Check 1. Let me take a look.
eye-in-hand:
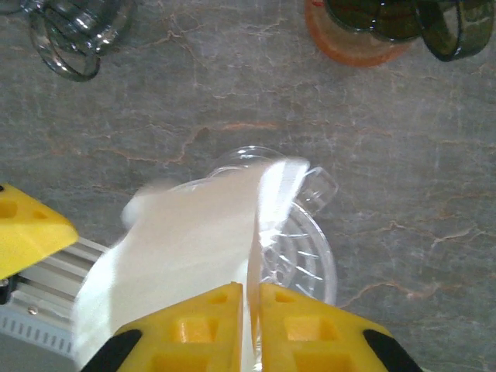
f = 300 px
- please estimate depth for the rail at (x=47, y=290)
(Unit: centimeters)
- 36.6 centimeters
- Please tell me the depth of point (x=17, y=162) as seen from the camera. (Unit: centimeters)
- 33.7 centimeters
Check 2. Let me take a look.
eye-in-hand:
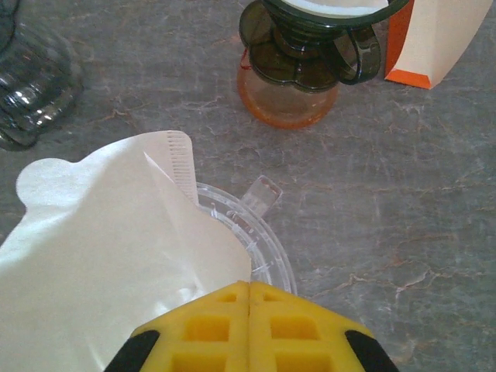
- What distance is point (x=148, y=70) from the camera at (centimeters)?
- 32.0 centimeters
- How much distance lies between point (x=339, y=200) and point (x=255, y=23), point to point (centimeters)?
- 18.1 centimeters
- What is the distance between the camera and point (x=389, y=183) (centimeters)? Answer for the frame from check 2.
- 31.1 centimeters
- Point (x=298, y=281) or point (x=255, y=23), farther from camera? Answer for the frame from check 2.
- Point (x=298, y=281)
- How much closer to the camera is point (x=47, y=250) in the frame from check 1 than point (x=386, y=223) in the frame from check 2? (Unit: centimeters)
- 15.6 centimeters
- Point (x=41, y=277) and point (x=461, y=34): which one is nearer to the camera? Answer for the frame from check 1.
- Point (x=461, y=34)
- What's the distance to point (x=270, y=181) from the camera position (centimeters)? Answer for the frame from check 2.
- 30.6 centimeters
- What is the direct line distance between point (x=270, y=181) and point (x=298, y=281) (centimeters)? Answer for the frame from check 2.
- 10.2 centimeters
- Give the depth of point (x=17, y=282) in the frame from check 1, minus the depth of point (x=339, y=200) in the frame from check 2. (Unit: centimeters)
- 6.2 centimeters
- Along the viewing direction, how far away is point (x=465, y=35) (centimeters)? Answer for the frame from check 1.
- 12.9 centimeters
